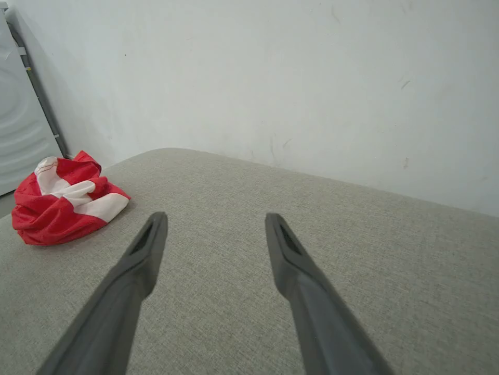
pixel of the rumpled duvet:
no rumpled duvet in view
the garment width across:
13.7 cm
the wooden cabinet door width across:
no wooden cabinet door visible
